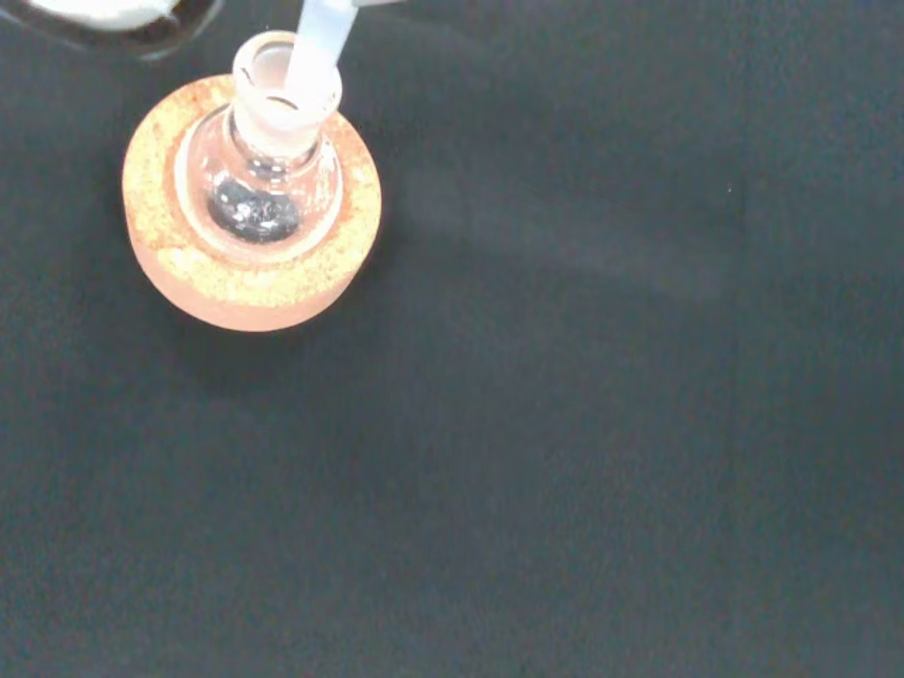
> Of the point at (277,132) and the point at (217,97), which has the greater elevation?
point at (277,132)
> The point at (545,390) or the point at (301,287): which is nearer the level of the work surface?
point at (545,390)
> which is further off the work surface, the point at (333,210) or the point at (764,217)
point at (333,210)
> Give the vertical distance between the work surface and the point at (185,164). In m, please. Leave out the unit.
0.033
